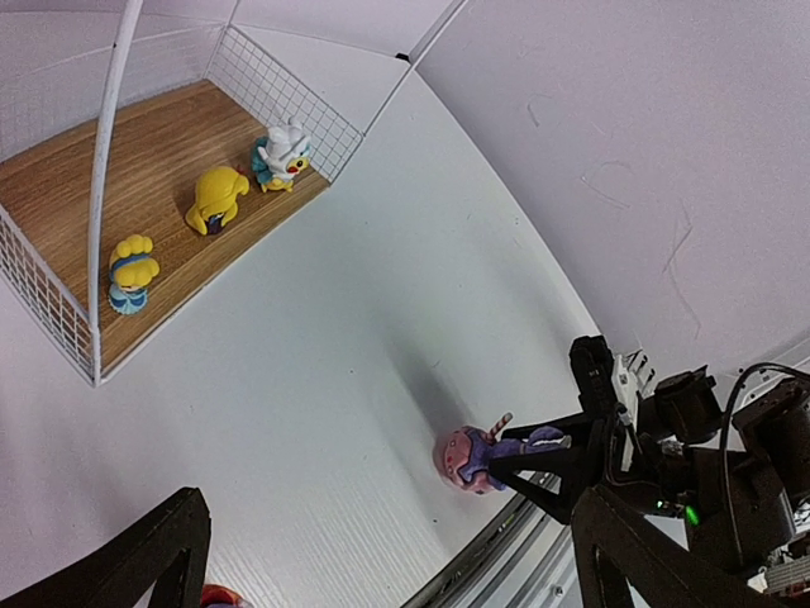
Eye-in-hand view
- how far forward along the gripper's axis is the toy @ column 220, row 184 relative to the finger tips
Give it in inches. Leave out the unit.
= 8.8
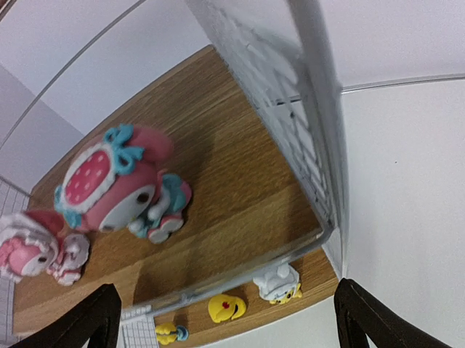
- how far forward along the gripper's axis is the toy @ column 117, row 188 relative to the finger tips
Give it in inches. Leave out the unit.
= 0.5
